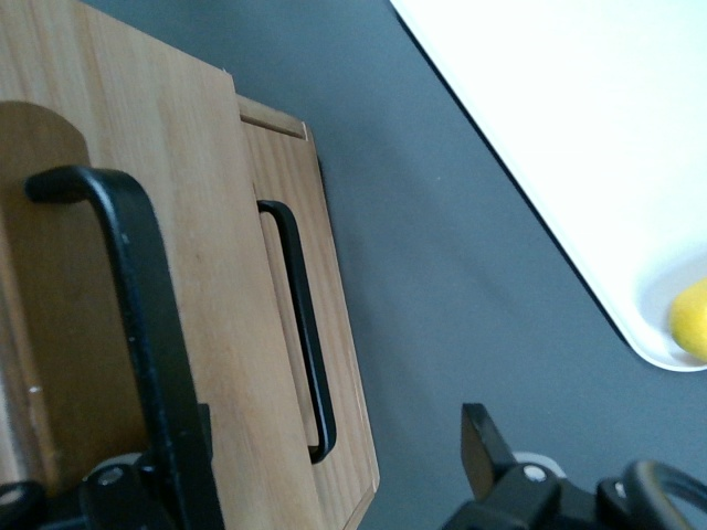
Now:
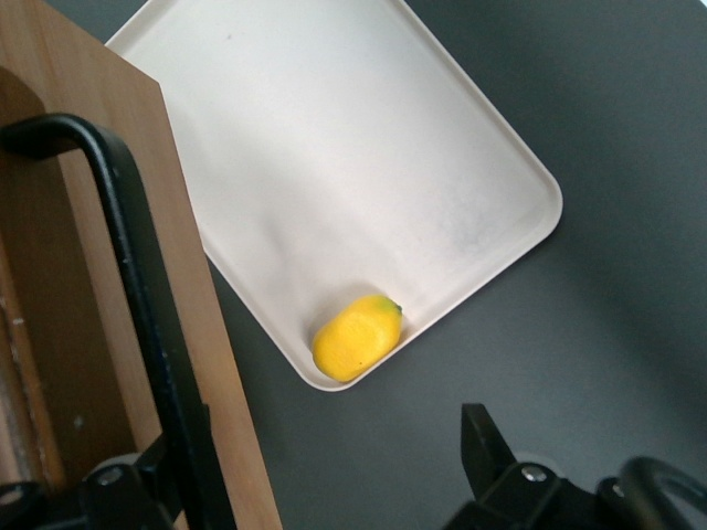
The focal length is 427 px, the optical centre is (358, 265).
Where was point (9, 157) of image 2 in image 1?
moved
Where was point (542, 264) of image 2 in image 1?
out of view
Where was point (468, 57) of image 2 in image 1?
out of view
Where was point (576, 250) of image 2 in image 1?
out of view
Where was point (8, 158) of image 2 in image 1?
moved
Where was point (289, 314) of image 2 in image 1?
[619, 270]
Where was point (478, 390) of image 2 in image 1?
out of view
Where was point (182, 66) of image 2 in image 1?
out of view
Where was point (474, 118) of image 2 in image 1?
out of view
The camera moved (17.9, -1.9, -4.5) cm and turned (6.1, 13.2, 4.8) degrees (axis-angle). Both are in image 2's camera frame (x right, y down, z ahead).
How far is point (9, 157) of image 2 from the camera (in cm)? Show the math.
Same point in image 1: it moved, so can't triangulate
Depth by eye ≈ 12.0 cm
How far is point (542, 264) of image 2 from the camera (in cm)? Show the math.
Same point in image 1: out of view, so can't triangulate
Depth by eye ≈ 35.6 cm
